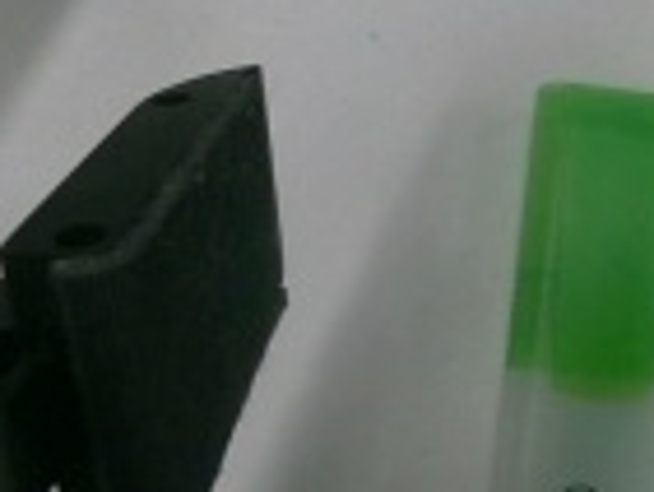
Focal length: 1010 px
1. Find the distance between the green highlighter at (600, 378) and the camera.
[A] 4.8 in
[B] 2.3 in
A
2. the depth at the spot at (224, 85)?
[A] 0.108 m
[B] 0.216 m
A
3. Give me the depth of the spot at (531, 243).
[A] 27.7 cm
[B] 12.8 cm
B
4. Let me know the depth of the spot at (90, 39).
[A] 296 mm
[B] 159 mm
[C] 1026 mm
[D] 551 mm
B
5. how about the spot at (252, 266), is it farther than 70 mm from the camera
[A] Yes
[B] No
A
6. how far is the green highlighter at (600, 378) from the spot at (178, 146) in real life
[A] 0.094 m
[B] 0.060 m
B
